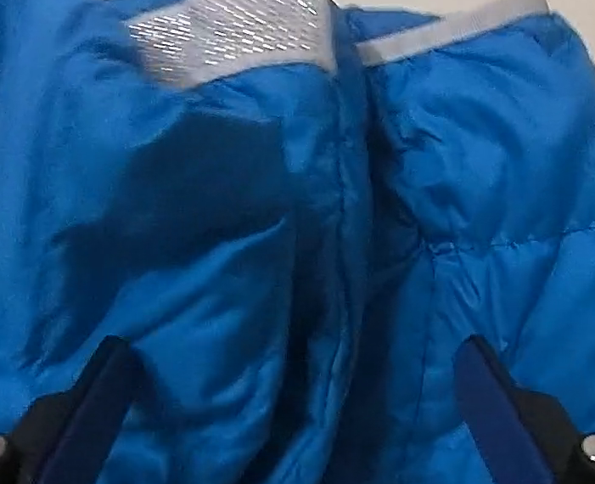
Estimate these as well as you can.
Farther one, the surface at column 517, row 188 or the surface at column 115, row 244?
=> surface at column 517, row 188
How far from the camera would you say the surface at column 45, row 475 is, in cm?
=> 7.1
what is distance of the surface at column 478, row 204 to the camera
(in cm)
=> 15.1
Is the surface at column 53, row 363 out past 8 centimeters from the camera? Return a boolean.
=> True
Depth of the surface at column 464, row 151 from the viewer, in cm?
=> 15.4
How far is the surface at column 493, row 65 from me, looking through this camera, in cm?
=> 15.4
